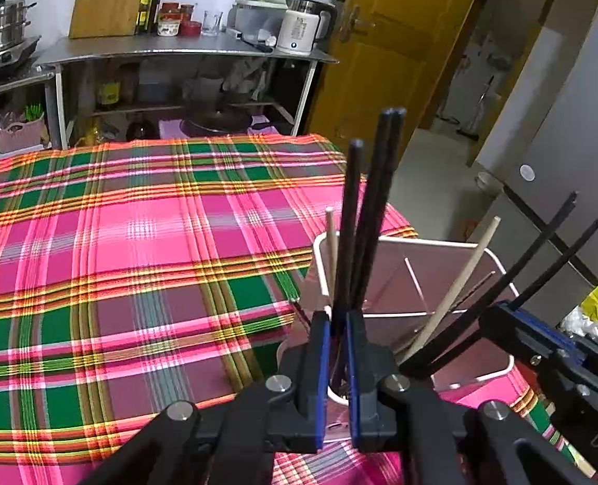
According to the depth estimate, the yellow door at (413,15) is 1.243 meters from the camera.
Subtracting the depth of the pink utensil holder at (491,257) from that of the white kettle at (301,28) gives 0.807 meters.
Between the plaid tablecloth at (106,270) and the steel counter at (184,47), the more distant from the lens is the steel counter.
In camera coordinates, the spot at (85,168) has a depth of 0.388 meters.
